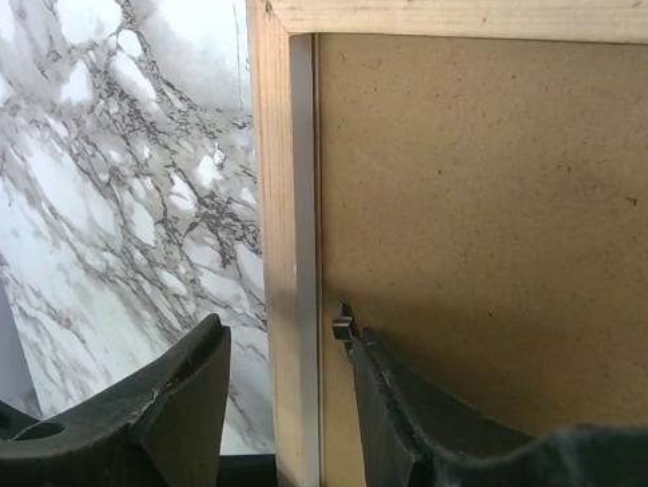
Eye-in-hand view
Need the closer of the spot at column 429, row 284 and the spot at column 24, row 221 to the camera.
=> the spot at column 429, row 284
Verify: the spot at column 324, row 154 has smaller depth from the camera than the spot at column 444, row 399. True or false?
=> false
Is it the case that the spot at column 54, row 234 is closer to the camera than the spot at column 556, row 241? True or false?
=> false
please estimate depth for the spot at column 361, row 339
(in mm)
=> 130 mm
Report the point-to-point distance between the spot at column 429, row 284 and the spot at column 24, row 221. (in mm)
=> 351 mm
